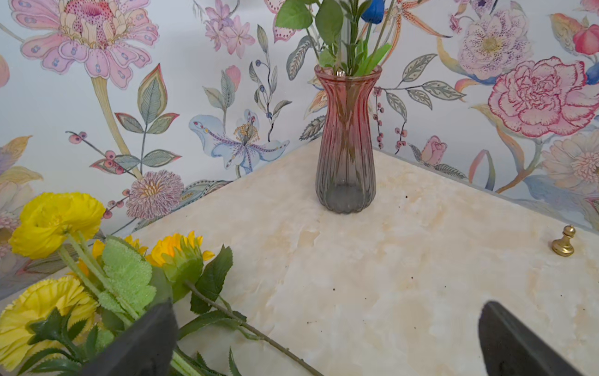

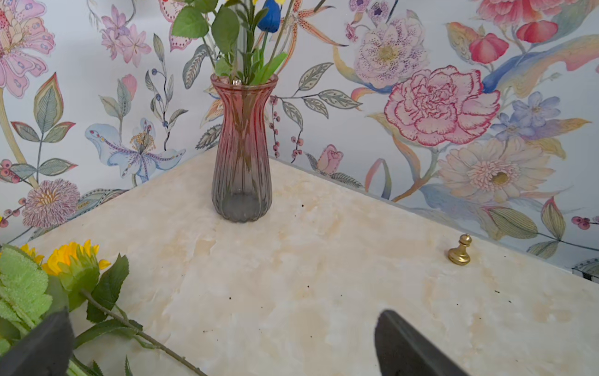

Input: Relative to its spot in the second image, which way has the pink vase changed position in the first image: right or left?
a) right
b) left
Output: a
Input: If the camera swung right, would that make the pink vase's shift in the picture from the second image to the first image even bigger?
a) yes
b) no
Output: b
